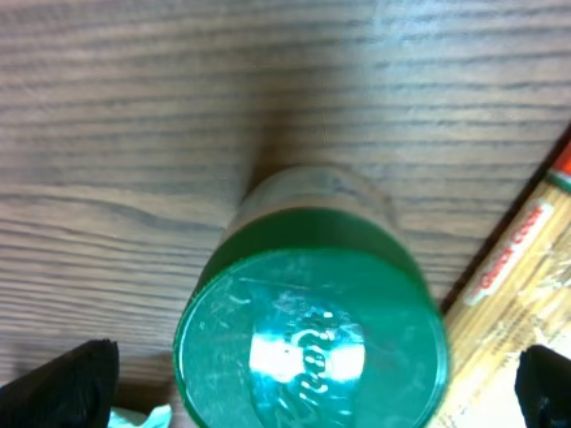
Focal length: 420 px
From this vantage point, how far off is the spot at pixel (328, 96)?
A. 25.6 inches B. 12.7 inches C. 6.3 inches D. 51.5 inches
Answer:
C. 6.3 inches
How far back from the lens is the spot at pixel (475, 337)?
A. 6.5 inches B. 3.5 inches
Answer:
A. 6.5 inches
Given the spot at pixel (29, 171) and the spot at pixel (321, 25), return the one closer to the camera.
A. the spot at pixel (321, 25) B. the spot at pixel (29, 171)
Answer:
A. the spot at pixel (321, 25)
Please tell me the depth of the spot at pixel (437, 154) as seen from the camera.
A. 9.8 inches B. 6.4 inches
Answer:
B. 6.4 inches
Compute the depth of the spot at pixel (254, 80) in camera coordinates.
A. 6.3 inches B. 17.9 inches C. 10.6 inches
Answer:
A. 6.3 inches
